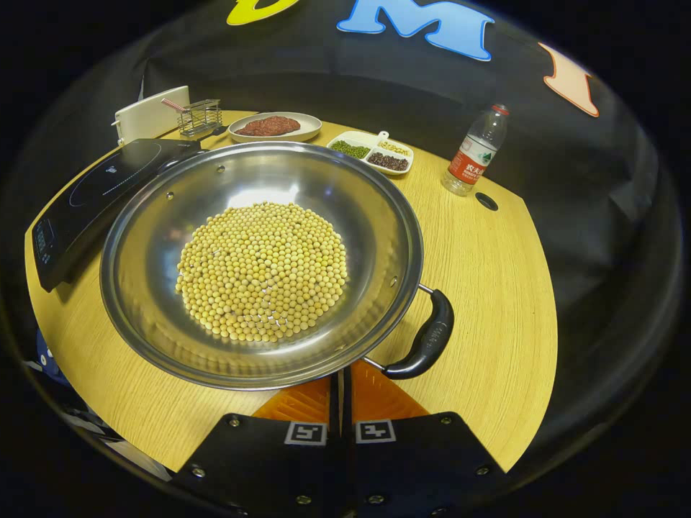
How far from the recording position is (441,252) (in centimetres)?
28.1

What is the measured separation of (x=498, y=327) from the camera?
8.69 inches

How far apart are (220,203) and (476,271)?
12.77 inches

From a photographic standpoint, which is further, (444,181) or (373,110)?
(373,110)

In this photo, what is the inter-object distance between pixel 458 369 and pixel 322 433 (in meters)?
0.18

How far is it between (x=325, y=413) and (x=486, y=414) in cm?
20.4

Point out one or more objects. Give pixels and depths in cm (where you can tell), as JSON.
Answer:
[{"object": "cooktop", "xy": [90, 193]}, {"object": "hard shove could spill soybeans", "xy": [263, 270]}, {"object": "light wooden counter", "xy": [493, 287], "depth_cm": 25.8}]

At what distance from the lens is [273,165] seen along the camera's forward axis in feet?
0.74

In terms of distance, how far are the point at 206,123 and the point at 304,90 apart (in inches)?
10.29

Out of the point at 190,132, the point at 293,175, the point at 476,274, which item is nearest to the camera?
the point at 293,175

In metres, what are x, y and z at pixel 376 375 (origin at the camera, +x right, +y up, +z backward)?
(0.018, -0.073, -0.113)

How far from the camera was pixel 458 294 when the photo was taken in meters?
0.24

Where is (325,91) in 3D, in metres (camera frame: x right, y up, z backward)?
(-0.043, 0.474, -0.426)

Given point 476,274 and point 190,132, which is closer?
point 476,274

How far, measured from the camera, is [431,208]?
33.5 cm

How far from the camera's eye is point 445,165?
45.6 cm

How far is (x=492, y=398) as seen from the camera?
16.3 cm

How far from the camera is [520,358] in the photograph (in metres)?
0.20
